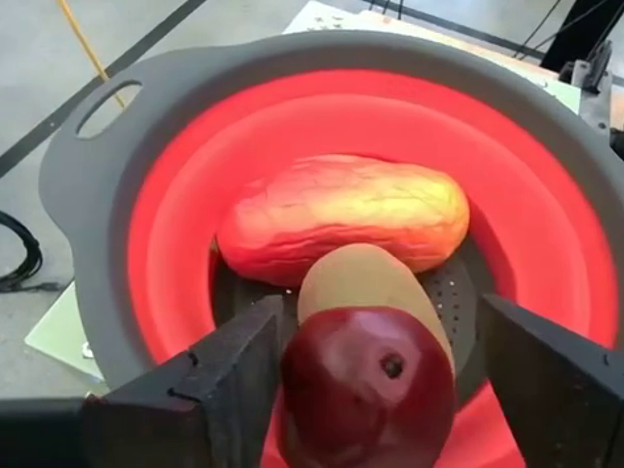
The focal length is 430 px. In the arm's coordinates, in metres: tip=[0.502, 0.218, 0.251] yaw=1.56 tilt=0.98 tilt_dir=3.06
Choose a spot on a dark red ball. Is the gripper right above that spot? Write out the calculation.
Dark red ball: at (367, 388)
Where the gripper would land: (377, 309)
Error right in the image ≈ -0.005 m
Error up in the image ≈ -0.022 m
Image right, in the arm's axes = (cos(yaw), sin(yaw)) = (cos(1.56), sin(1.56)) = (0.011, 1.000)
Image up, in the arm's axes = (-sin(yaw), cos(yaw)) = (-1.000, 0.011)
Move = error right × image right + error up × image up = -0.005 × (0.011, 1.000) + (-0.022) × (-1.000, 0.011) = (0.022, -0.005) m
Goal = tip + move = (0.502, 0.218) + (0.022, -0.005) = (0.524, 0.213) m
Distance to move = √(0.022² + (-0.005)²) = 0.023 m
Lined up (within 0.02 m)? 0.023 ≥ 0.02, so no
